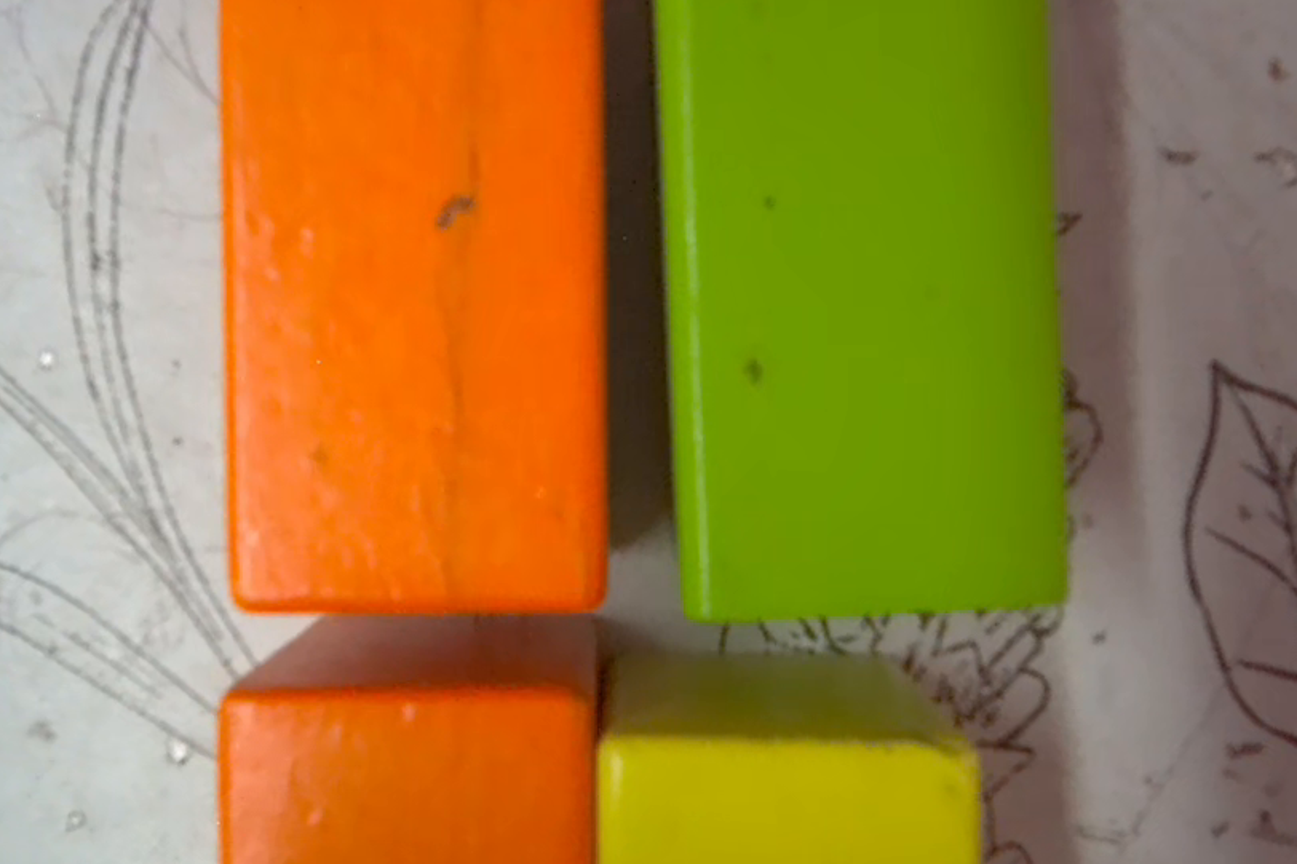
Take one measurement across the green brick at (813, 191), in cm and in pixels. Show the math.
True span ≈ 2.9 cm
Edge pixels: (664, 198), (1052, 181)
Apparent span = √((1052 - 664)² + (198 - 181)²) = 388 px
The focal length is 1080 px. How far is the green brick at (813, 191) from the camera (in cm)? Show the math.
Distance from the camera = focal length · true span / apparent span = 1080 · 2.9 / 388 = 8.1 cm
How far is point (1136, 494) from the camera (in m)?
0.11
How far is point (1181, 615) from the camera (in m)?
0.11
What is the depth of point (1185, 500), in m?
0.11
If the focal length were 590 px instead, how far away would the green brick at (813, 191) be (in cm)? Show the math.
Distance from the camera = focal length · true span / apparent span = 590 · 2.9 / 388 = 4.4 cm
